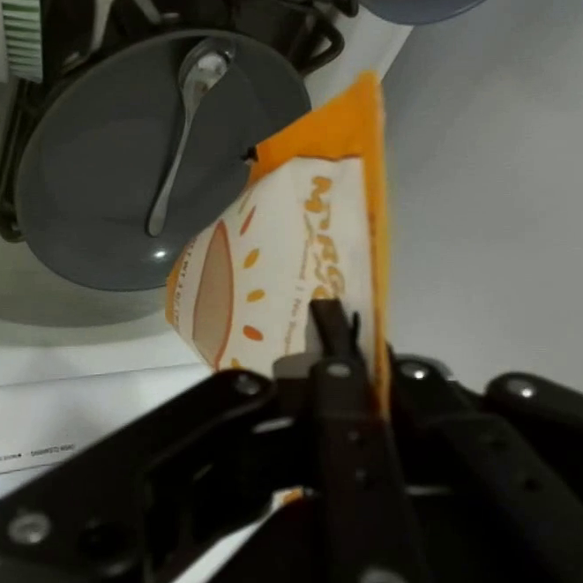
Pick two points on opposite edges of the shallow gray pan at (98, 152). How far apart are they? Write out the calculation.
True span ≈ 18.6 cm
Opposite edges: (47, 266), (239, 35)
Apparent span = √((239 - 47)² + (266 - 35)²) = 300 px
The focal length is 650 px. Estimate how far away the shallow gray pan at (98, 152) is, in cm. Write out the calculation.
Depth = focal length × true span / apparent span = 650 × 18.6 / 300 = 40.3 cm
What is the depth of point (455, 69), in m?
0.51
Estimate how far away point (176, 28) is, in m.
0.35
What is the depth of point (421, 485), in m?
0.10
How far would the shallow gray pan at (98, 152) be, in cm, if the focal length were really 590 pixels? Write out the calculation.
Depth = focal length × true span / apparent span = 590 × 18.6 / 300 = 36.6 cm
